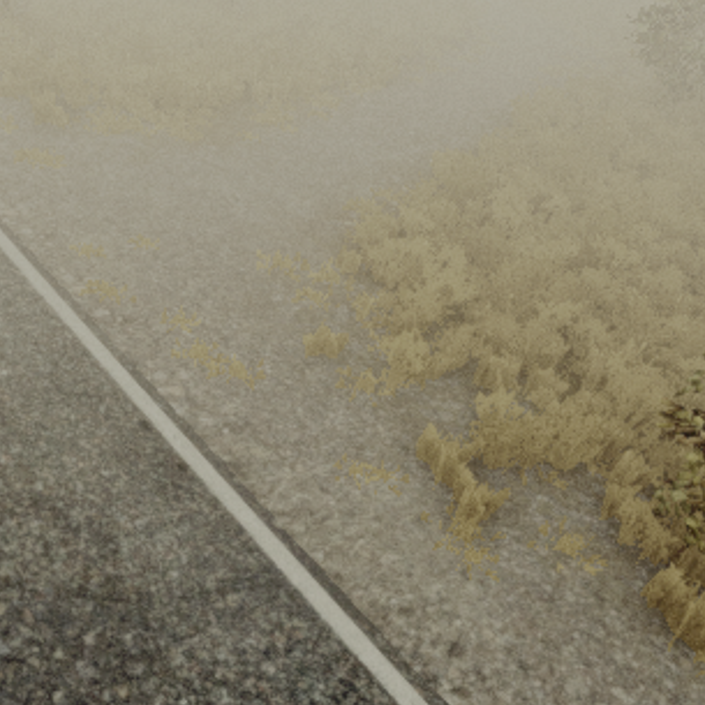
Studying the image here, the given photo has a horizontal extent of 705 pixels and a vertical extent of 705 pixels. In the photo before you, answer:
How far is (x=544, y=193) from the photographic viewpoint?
12567 mm

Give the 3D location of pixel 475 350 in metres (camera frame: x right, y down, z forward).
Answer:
(1.19, 0.03, 7.68)

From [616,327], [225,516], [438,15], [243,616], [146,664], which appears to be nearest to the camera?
[146,664]

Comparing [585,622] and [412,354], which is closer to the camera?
[585,622]

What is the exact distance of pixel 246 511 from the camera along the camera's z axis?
212 inches

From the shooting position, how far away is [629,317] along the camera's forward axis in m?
9.24

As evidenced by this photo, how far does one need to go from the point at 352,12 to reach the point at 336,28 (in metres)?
2.33

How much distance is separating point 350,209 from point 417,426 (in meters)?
5.27

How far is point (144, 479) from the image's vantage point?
17.7 ft

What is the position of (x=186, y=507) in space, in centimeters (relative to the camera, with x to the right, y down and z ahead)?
(-124, 115, 526)

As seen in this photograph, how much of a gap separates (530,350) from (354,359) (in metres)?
2.01

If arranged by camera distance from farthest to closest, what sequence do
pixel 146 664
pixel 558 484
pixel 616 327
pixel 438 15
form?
1. pixel 438 15
2. pixel 616 327
3. pixel 558 484
4. pixel 146 664

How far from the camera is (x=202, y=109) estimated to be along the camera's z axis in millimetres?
14037

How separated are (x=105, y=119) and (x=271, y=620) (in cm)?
974

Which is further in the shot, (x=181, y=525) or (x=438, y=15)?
(x=438, y=15)

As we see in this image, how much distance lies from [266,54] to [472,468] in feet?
39.4

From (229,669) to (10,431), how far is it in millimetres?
2671

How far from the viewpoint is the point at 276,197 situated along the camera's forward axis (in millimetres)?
11284

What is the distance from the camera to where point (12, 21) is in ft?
47.9

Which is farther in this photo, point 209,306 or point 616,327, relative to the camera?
point 616,327

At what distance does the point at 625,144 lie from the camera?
52.0 feet

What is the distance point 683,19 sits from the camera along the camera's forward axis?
17559 mm

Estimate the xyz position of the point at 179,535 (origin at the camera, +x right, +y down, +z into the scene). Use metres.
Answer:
(-1.23, 1.30, 5.01)
